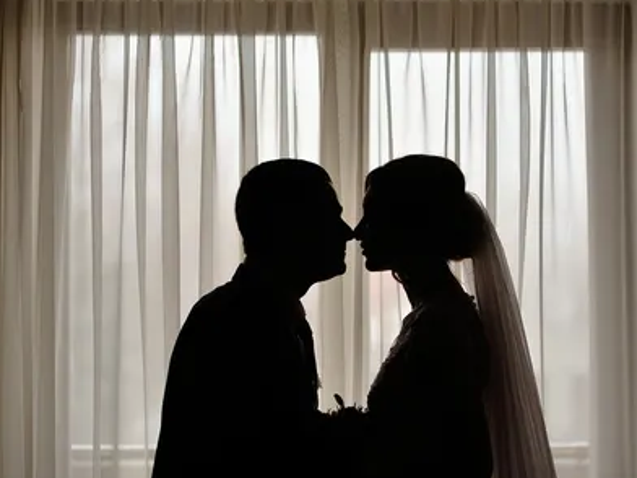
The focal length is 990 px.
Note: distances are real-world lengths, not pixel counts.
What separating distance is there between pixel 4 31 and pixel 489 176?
1.40 meters

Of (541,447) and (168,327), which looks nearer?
(541,447)

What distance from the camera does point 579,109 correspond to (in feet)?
8.95

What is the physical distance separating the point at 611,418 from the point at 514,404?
0.76 metres

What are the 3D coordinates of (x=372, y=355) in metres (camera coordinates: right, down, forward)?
(0.15, 0.32, 2.68)

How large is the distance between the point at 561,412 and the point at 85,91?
1575 mm

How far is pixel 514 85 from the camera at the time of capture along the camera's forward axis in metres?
2.72

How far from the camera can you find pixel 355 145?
269cm

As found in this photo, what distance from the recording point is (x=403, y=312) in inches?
105

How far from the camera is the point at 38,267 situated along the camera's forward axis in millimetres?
2670

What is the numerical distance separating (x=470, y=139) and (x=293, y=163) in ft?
2.71

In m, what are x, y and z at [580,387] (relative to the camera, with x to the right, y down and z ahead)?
(0.72, 0.41, 2.69)

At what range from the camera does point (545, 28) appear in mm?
2716

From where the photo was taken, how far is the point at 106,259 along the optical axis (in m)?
2.70

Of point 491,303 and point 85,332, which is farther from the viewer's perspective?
point 85,332

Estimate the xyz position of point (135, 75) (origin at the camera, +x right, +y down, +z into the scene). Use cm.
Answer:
(-50, -45, 272)

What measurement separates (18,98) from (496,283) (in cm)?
146

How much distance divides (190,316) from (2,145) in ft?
3.41

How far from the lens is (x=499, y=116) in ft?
8.89

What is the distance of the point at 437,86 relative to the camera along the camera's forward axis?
2.72 meters
